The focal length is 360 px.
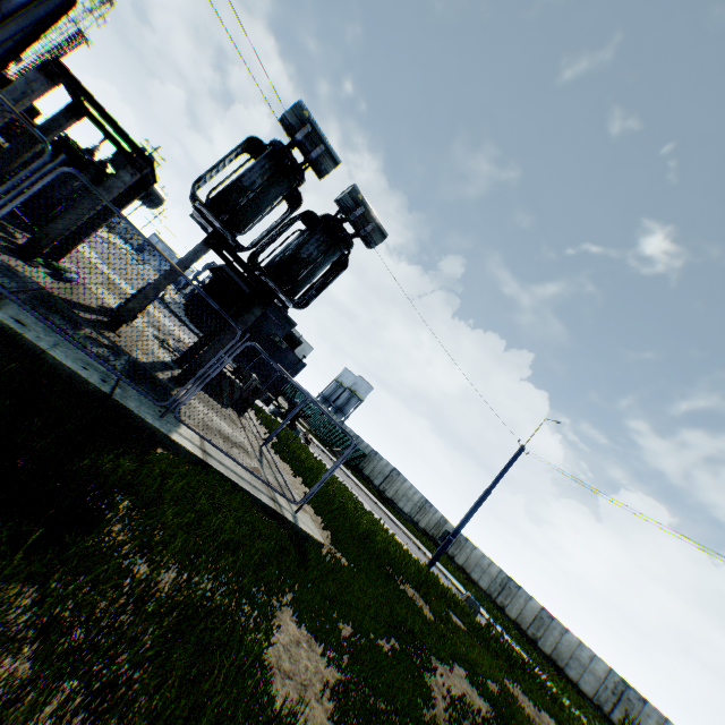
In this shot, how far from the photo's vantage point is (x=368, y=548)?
10125 millimetres

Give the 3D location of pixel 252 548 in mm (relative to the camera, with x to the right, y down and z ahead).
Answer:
(-1616, 2727, 5305)

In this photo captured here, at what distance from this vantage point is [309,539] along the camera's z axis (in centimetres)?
807

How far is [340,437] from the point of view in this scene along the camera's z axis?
1633 inches

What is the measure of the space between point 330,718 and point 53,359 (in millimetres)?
5847

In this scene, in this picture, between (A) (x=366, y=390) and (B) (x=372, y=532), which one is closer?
(B) (x=372, y=532)

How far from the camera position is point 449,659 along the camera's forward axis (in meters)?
6.89

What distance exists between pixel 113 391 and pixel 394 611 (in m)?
6.60

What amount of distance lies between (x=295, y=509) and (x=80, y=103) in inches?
470

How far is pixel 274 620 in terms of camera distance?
14.8ft

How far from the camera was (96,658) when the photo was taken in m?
2.29

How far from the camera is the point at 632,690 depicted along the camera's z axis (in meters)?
27.0

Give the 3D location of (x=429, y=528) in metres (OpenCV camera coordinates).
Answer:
(8.27, 20.36, 44.47)

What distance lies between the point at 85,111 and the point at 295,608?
42.3ft

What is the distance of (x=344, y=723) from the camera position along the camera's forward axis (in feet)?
12.4

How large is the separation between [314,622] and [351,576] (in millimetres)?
2967

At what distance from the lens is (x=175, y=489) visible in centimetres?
482

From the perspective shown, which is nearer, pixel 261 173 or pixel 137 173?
pixel 137 173

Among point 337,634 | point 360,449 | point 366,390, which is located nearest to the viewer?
point 337,634

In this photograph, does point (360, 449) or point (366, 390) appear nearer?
point (360, 449)

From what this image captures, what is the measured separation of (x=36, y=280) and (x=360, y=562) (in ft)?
31.9

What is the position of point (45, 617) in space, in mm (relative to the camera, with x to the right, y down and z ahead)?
(-2122, 1712, 2430)

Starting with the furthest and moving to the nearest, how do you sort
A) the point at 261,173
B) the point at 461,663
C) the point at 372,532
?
the point at 372,532 → the point at 261,173 → the point at 461,663
